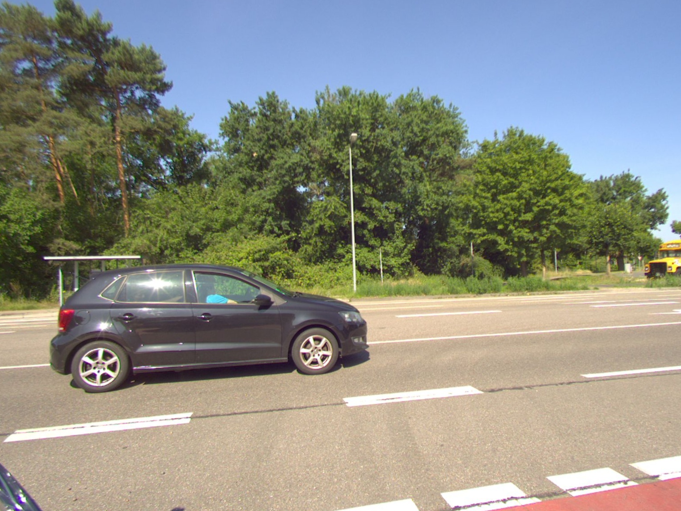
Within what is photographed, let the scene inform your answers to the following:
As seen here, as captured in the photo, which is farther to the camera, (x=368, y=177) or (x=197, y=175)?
(x=197, y=175)

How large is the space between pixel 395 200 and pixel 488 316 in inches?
893

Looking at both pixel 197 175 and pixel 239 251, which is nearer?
pixel 239 251

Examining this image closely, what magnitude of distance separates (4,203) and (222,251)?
1088 cm

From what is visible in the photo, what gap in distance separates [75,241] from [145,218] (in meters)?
4.27

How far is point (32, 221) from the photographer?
2305 cm

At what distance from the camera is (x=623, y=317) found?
10.1m

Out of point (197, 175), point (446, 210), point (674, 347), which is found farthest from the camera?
point (197, 175)

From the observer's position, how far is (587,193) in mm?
25701

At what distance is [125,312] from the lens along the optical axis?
5170mm

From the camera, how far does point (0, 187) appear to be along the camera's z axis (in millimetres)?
23488

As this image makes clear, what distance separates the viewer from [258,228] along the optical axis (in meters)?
30.2

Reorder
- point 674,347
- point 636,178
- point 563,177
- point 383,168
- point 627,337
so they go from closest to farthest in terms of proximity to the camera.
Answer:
point 674,347
point 627,337
point 563,177
point 383,168
point 636,178

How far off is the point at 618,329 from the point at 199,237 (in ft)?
77.0

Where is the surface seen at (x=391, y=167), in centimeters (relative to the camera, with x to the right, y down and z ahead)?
(354, -584, 3042)

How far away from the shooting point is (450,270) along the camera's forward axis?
1404 inches

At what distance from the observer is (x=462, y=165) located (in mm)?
36958

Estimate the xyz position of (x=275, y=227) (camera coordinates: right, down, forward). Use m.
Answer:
(-4.55, -1.92, 31.47)

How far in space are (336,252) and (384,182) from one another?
6.03m

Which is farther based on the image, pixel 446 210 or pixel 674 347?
pixel 446 210

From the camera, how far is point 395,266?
1237 inches

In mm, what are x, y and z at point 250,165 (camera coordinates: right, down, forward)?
(-6687, -6514, 33530)

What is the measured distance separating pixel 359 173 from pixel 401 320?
22.0m
